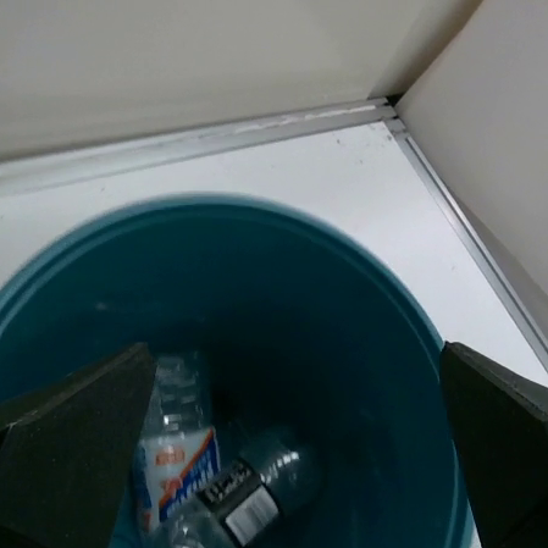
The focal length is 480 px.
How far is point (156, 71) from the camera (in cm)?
51.9
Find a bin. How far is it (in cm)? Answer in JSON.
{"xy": [316, 341], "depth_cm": 34.1}
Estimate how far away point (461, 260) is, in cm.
71.9
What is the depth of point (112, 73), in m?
0.49
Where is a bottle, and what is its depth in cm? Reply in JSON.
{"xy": [276, 475], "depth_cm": 35.9}
